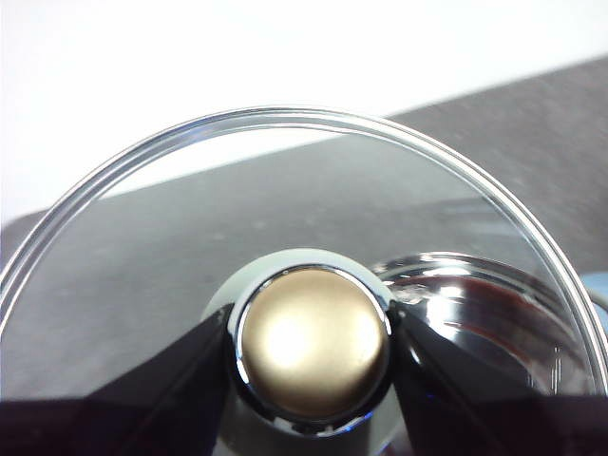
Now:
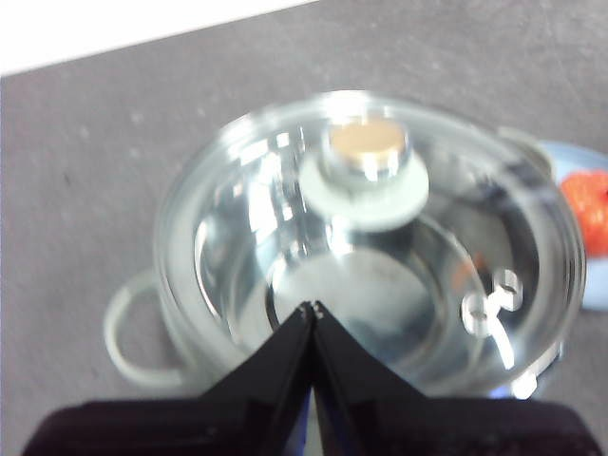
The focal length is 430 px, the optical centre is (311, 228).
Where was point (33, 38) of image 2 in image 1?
[180, 155]
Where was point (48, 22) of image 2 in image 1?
[193, 143]
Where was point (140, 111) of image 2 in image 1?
[260, 219]
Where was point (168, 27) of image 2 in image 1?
[282, 141]
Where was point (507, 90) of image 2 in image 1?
[588, 209]
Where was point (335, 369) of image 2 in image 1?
on the gripper
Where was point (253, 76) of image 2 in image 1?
[352, 188]
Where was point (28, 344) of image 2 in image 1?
hidden
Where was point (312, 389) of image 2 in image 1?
on the gripper
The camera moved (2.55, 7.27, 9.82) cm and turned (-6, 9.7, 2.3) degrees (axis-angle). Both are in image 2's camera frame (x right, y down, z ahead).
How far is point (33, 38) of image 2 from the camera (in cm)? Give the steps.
Same point in image 1: (180, 155)
Lens distortion: small
Corrected for the turn = (180, 155) rotated by (6, -9.7, -2.3) degrees = (87, 108)
Disparity in y = 108 - 38 = 70 px
Pixels from centre = 108 - 228 = -120 px
Depth = (focal length * move down - pixels from centre * move ahead) / disparity = (430 * 7.27 - (-120) * 9.82) / 70 = (3126.1 - (-1178.4)) / 70 = 4304.5 / 70 = 61.5 cm
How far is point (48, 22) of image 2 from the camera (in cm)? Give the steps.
Same point in image 1: (193, 143)
Lens distortion: small
Corrected for the turn = (193, 143) rotated by (6, -9.7, -2.3) degrees = (101, 94)
Disparity in y = 94 - 22 = 72 px
Pixels from centre = 94 - 228 = -134 px
Depth = (focal length * move down - pixels from centre * move ahead) / disparity = (430 * 7.27 - (-134) * 9.82) / 72 = (3126.1 - (-1315.88)) / 72 = 4441.98 / 72 = 61.7 cm
